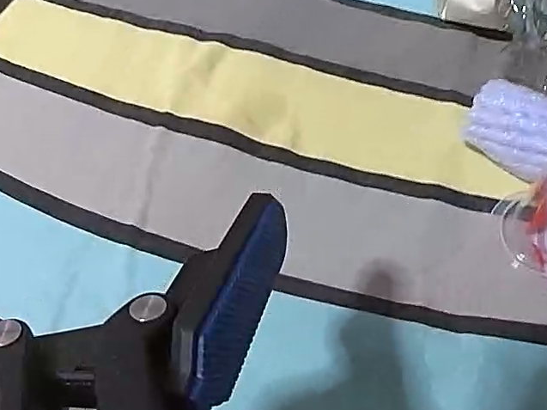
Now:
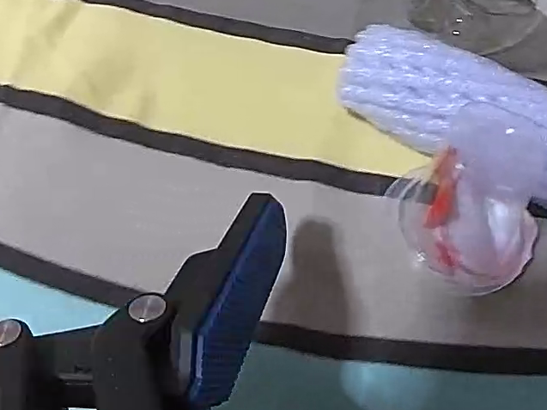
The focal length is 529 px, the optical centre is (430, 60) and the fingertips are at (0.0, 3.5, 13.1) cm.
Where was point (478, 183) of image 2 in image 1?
out of view
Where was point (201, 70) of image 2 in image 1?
[339, 110]
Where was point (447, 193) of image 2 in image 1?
[544, 208]
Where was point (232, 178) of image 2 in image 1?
[368, 196]
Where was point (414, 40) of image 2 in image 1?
[523, 94]
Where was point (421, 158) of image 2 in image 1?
[522, 184]
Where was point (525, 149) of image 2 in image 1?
out of view
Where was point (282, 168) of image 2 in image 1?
[411, 189]
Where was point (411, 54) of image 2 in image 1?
[522, 105]
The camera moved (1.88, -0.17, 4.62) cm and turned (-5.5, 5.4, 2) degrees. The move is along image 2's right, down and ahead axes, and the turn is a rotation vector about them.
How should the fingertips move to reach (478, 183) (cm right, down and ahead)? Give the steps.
Match in image 1: out of view, so can't triangulate
Estimated depth ≈ 13.5 cm
Right of the camera = (x − centre x) × depth / focal length = (478 − 430) × 13.5 / 529 = 1.2 cm
Down from the camera = (y − centre y) × depth / focal length = (183 − 60) × 13.5 / 529 = 3.1 cm
From the fingertips = (right, down, depth) − fingertips = (1.2, 3.1, 13.5) − (0.0, 3.5, 13.1) = (1.2, -0.4, 0.4) cm
Is that point where the fingertips would close? yes
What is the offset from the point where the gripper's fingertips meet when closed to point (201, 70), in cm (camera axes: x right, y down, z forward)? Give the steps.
Match in image 1: (339, 110)
Lens distortion: too large to triangulate
Estimated depth ≈ 16.0 cm
Right of the camera ≈ -7.4 cm
Down from the camera ≈ 0.3 cm
From the fingertips = (right, down, depth) − fingertips = (-7.4, 0.3, 16.0) − (0.0, 3.5, 13.1) = (-7.4, -3.2, 2.9) cm
Is that point where the fingertips would close? no
